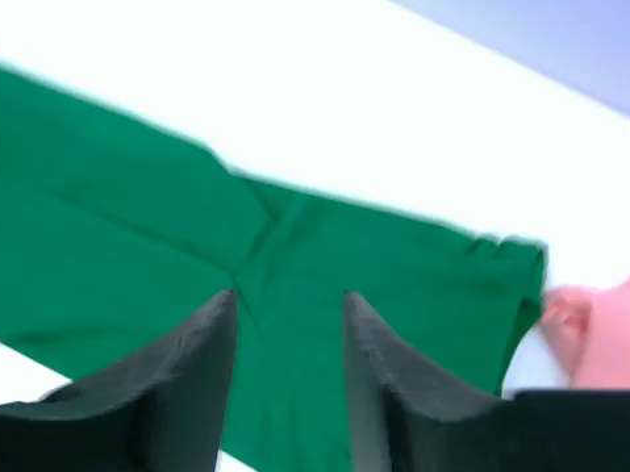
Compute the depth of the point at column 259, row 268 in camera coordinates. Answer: 34 centimeters
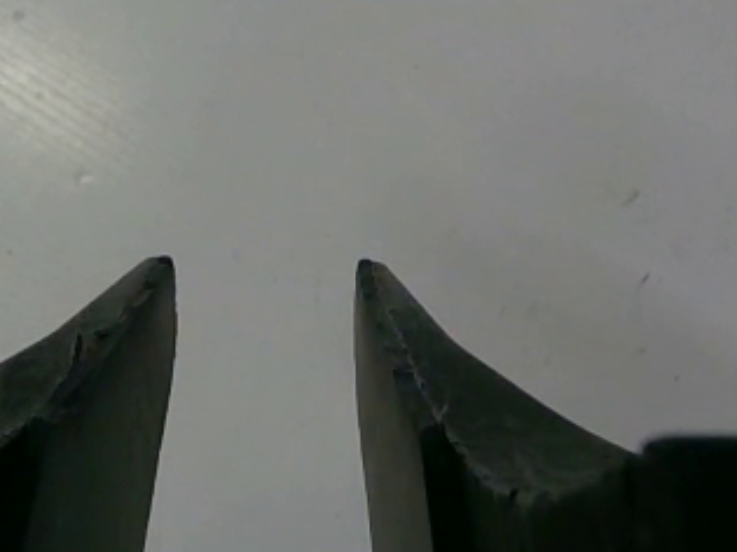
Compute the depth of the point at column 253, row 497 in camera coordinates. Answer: 37 centimeters
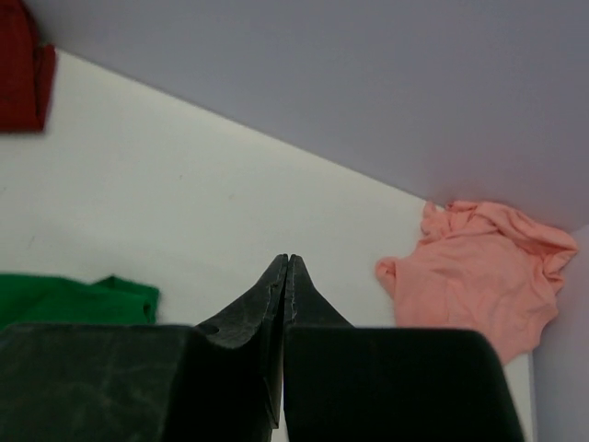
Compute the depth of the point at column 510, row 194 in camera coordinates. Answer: 60 centimeters
